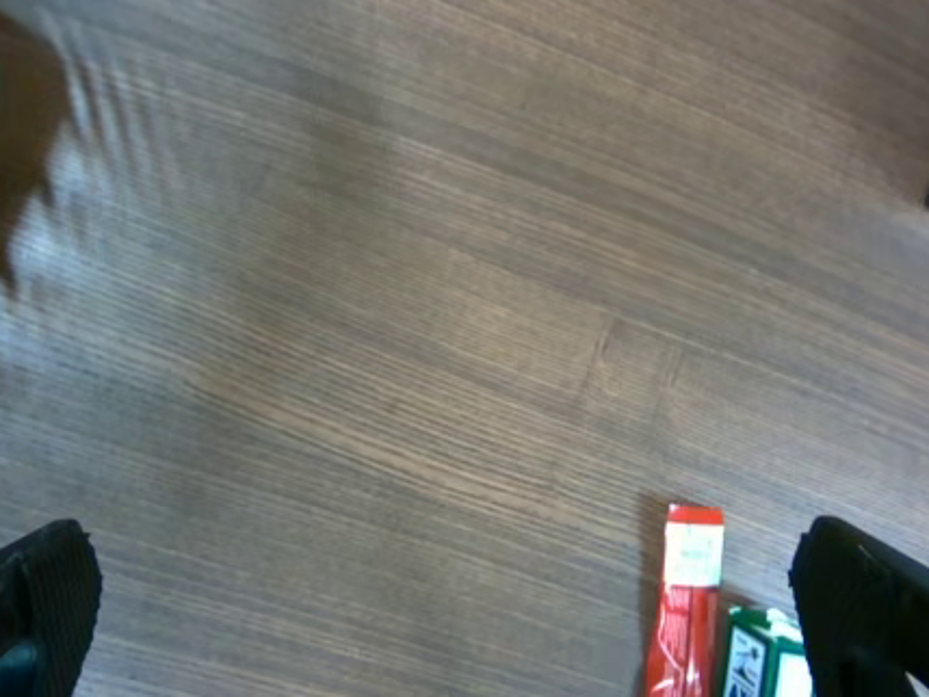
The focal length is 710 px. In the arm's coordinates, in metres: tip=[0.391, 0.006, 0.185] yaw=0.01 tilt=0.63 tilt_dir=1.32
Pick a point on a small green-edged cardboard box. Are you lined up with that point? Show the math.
Small green-edged cardboard box: at (767, 667)
Where the gripper would land if it went straight down: (358, 461)
Error right in the picture ≈ 0.159 m
Error up in the picture ≈ -0.079 m
Picture right, in the arm's axes = (cos(yaw), sin(yaw)) = (cos(0.01), sin(0.01)) = (1.000, 0.010)
Picture up, in the arm's axes = (-sin(yaw), cos(yaw)) = (-0.010, 1.000)
Move = error right × picture right + error up × picture up = 0.159 × (1.000, 0.010) + (-0.079) × (-0.010, 1.000) = (0.160, -0.077) m
New position = tip + move = (0.391, 0.006) + (0.160, -0.077) = (0.551, -0.071) m
Distance to move = √(0.160² + (-0.077)²) = 0.178 m
Lined up (within 0.02 m)? 0.178 ≥ 0.02, so no
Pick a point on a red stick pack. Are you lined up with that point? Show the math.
Red stick pack: at (687, 622)
Where the gripper would land if it went straight down: (358, 461)
Error right in the picture ≈ 0.141 m
Error up in the picture ≈ -0.068 m
Picture right, in the arm's axes = (cos(yaw), sin(yaw)) = (cos(0.01), sin(0.01)) = (1.000, 0.010)
Picture up, in the arm's axes = (-sin(yaw), cos(yaw)) = (-0.010, 1.000)
Move = error right × picture right + error up × picture up = 0.141 × (1.000, 0.010) + (-0.068) × (-0.010, 1.000) = (0.142, -0.067) m
New position = tip + move = (0.391, 0.006) + (0.142, -0.067) = (0.533, -0.061) m
Distance to move = √(0.142² + (-0.067)²) = 0.157 m
Lined up (within 0.02 m)? 0.157 ≥ 0.02, so no
